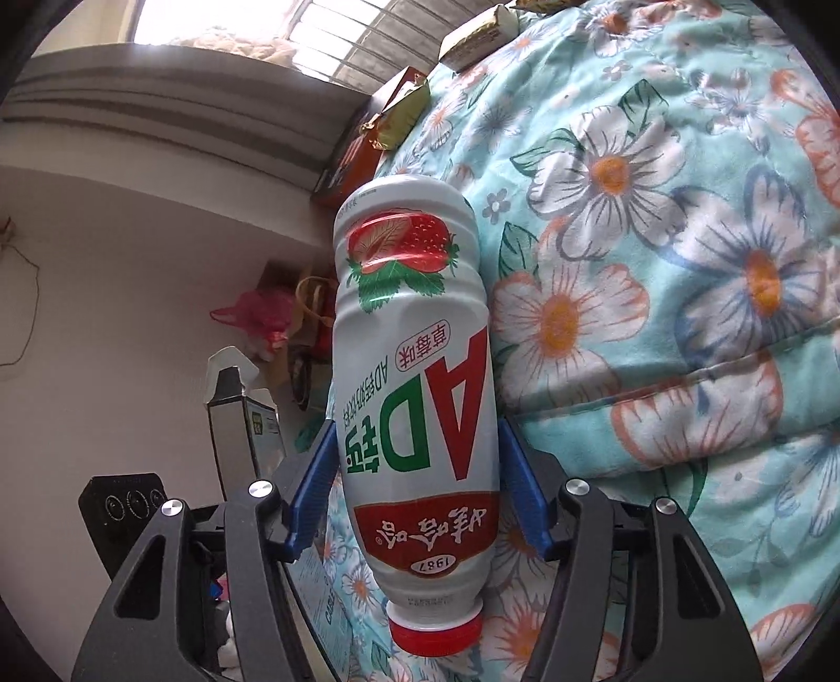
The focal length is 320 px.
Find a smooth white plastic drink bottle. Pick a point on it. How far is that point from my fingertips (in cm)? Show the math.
Where the fingertips would meet: at (419, 436), depth ≈ 12.9 cm
Smooth white plastic drink bottle: at (415, 368), depth ≈ 9.5 cm
Forward = object depth - fingertip depth = 9.5 - 12.9 = -3.4 cm
Right of the fingertips ≈ -0.2 cm
Down from the fingertips ≈ -3.0 cm
Straight-line distance = sqrt(forward^2 + right^2 + down^2) = sqrt((-3.4)^2 + (-0.2)^2 + (-3.0)^2) = 4.5 cm
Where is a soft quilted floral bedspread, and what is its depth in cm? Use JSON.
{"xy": [682, 273], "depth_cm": 6.6}
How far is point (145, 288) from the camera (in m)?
1.013
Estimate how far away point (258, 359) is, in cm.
131.8
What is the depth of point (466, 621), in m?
0.089
